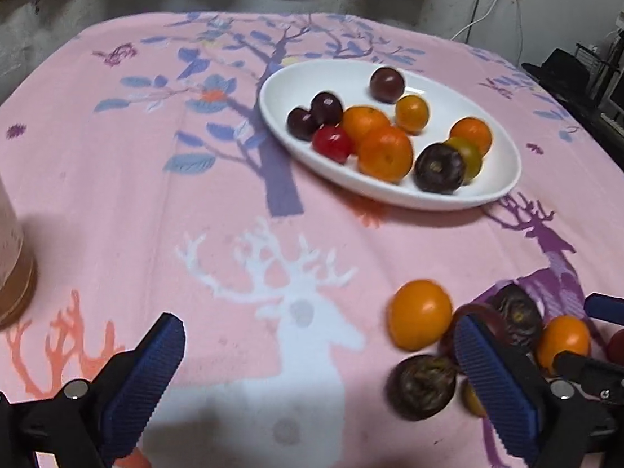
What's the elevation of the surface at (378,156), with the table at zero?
About 2.9 cm.
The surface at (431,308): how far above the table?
About 2.6 cm.
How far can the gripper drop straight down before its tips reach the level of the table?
About 4.9 cm.
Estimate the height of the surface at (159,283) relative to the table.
About 0.0 cm.
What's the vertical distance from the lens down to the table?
About 16.8 cm.
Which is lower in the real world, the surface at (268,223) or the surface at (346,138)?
The surface at (268,223).
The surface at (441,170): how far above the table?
About 2.5 cm.
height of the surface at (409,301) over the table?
About 2.3 cm.
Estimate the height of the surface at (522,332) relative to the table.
About 1.7 cm.
